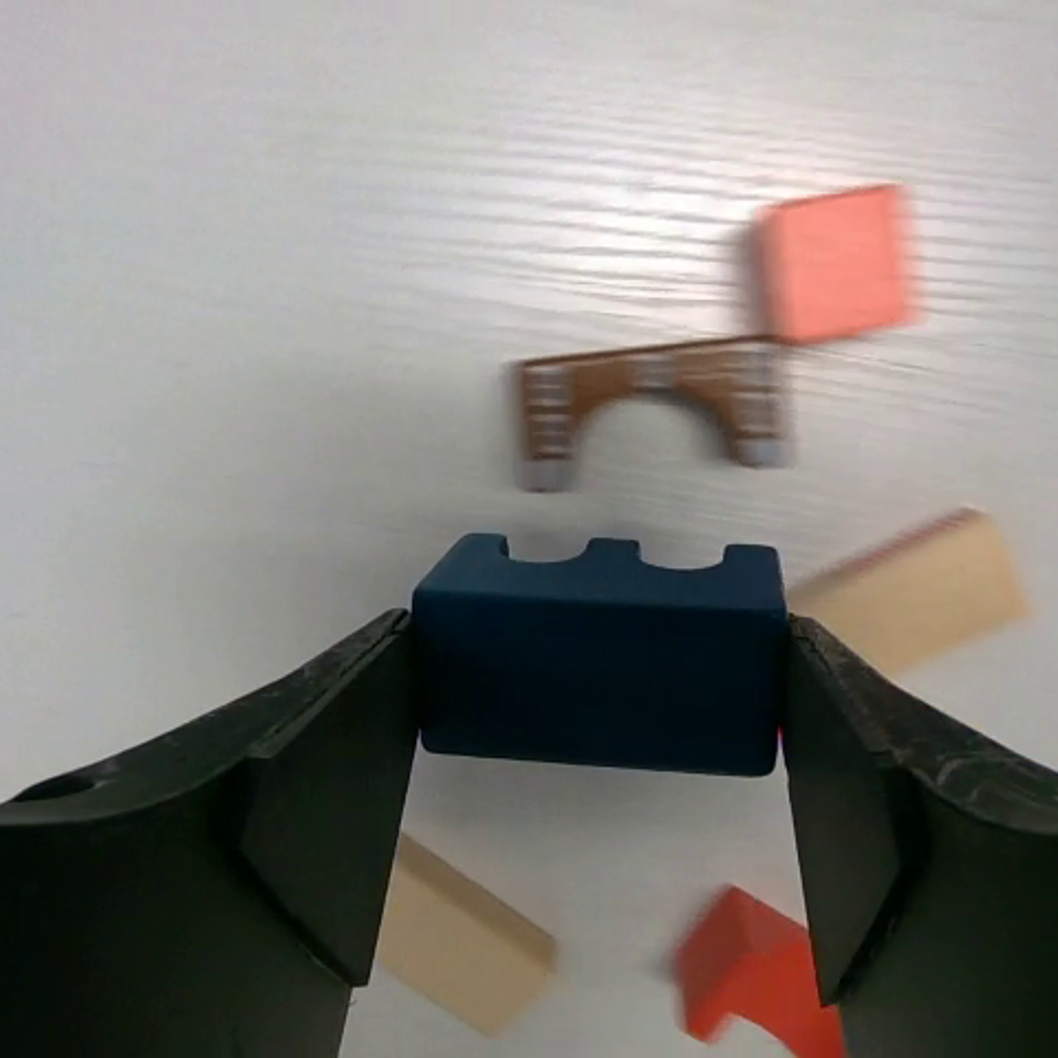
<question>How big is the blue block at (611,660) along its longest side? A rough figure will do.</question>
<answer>about 2 inches</answer>
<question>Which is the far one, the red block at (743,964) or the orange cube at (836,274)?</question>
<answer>the red block</answer>
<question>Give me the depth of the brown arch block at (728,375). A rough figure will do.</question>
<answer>about 7 inches</answer>
